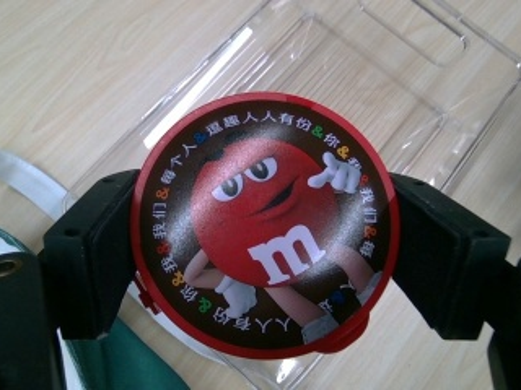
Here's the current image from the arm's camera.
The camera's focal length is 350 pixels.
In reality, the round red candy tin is 6.4 cm wide.
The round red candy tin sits 8.3 cm from the camera.
